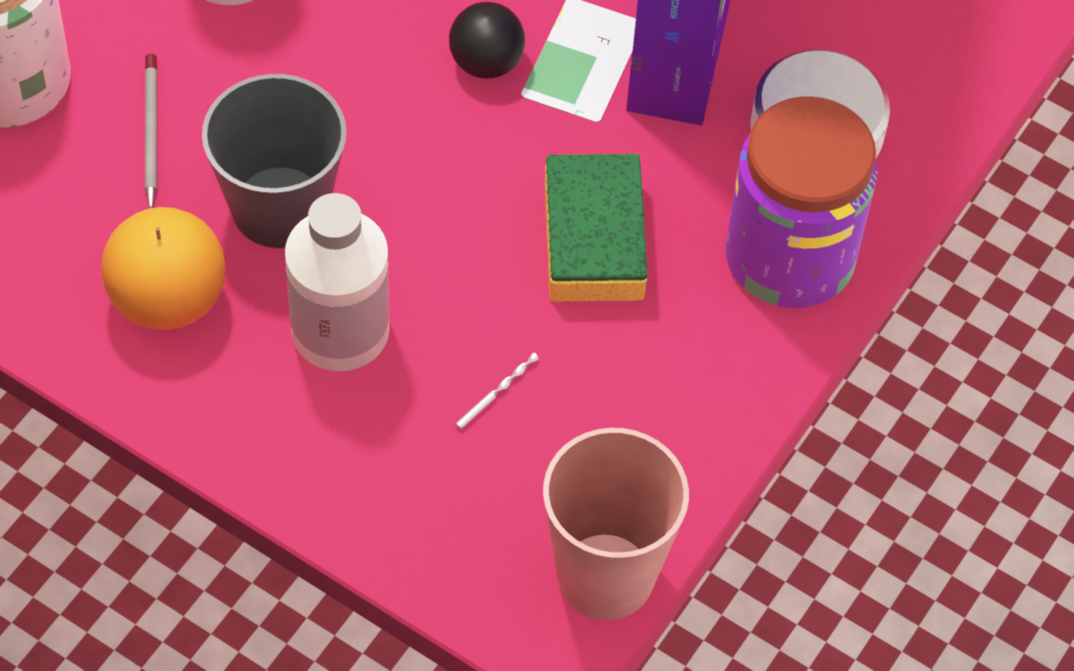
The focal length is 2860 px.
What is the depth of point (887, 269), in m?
1.77
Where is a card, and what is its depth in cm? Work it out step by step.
Pixel: (581, 59)
Edge pixels: (546, 42), (620, 76)
Span in the image = √((620 − 546)² + (76 − 42)²) = 81 px
Physical span ≈ 5.4 cm
Distance from the camera = focal length × physical span ÷ span in the image = 2860 × 5.4 ÷ 81 = 190.7 cm
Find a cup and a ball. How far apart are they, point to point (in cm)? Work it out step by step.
Cup: at (273, 152), depth ≈ 177.5 cm
Ball: at (487, 39), depth ≈ 179.3 cm
Gap across the image ≈ 15.0 cm
Depth gap = 179.3 − 177.5 = 1.8 cm
Total distance = √(gap across the image² + depth gap²) = √(15.0² + 1.8²) = 15.1 cm
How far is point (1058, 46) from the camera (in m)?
1.86
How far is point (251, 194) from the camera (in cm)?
169.1
